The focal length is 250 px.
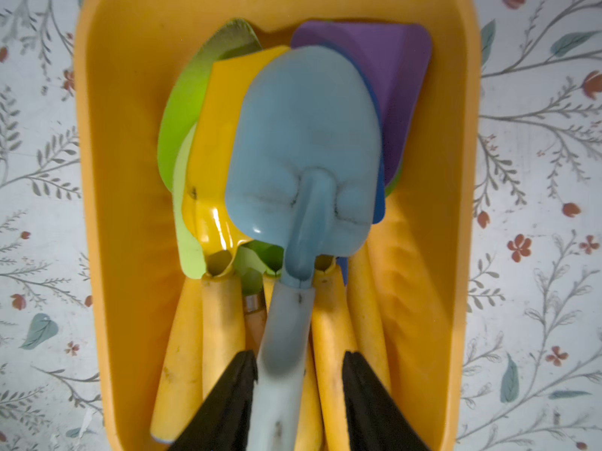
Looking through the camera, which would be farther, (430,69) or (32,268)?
(32,268)

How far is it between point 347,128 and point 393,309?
0.372ft

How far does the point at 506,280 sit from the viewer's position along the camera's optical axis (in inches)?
6.93

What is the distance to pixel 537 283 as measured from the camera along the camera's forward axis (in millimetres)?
176

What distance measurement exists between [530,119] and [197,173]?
20.7cm

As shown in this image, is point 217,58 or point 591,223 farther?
point 591,223

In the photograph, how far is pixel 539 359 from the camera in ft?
0.597

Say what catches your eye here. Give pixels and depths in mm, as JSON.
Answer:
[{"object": "blue shovel", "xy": [304, 140], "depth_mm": 109}, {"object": "storage box", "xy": [119, 163], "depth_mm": 123}]

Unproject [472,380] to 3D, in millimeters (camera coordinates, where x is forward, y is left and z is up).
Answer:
(185, -125, -105)

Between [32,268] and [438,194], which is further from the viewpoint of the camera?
[32,268]

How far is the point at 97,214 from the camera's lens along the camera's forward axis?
0.368 feet

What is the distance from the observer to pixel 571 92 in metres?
0.160

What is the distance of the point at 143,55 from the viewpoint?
13.0 centimetres

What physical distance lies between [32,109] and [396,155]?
23.9 cm

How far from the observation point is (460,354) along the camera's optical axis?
0.370 ft

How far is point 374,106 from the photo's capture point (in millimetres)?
130

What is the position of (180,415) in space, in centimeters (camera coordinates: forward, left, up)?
(13.2, 6.2, -9.2)

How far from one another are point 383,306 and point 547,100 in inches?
6.45
